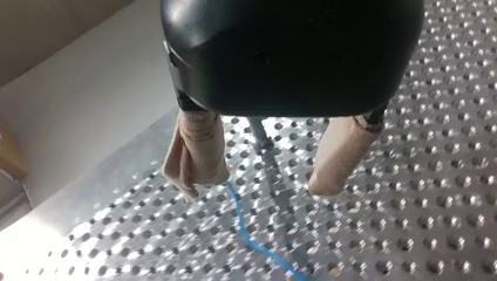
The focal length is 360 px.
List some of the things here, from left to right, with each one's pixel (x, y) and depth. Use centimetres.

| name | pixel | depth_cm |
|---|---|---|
| brown cardboard box | [12, 162] | 141.5 |
| blue cord | [244, 234] | 25.6 |

